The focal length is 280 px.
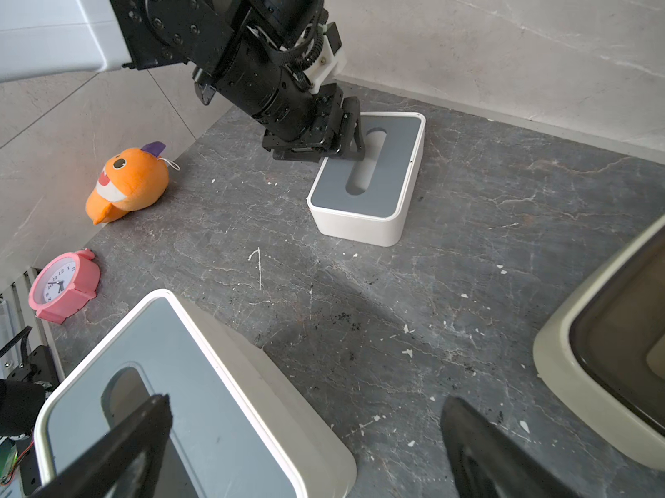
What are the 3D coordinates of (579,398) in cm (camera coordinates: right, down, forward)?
(19.4, 11.1, 23.8)

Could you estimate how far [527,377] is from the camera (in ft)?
0.946

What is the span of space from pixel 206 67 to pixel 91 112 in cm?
50.0

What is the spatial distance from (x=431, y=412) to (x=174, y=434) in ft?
0.781

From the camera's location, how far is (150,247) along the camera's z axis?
48.9cm

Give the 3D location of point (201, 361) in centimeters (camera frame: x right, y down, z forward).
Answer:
(-8.4, 6.7, 17.3)

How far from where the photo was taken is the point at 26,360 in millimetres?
412

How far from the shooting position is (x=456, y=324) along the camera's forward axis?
324mm

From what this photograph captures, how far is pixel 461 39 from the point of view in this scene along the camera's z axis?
1.397 ft

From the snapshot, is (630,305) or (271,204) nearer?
(630,305)

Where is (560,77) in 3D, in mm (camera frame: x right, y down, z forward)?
(290, -205, 385)

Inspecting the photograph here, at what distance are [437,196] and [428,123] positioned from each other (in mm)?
142

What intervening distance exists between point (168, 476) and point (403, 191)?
1.072 ft

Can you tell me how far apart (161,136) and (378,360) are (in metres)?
0.642

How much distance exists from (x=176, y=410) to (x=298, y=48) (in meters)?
0.275

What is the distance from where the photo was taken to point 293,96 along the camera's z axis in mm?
274

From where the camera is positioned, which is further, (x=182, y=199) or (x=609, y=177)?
(x=182, y=199)

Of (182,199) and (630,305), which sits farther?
(182,199)

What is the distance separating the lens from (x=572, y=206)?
36.0 centimetres

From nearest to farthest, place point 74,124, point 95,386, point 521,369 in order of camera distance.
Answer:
1. point 95,386
2. point 521,369
3. point 74,124

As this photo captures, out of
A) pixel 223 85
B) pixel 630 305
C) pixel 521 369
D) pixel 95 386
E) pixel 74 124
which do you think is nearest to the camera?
pixel 95 386

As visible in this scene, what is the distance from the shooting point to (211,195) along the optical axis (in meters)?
0.516

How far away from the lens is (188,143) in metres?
0.657
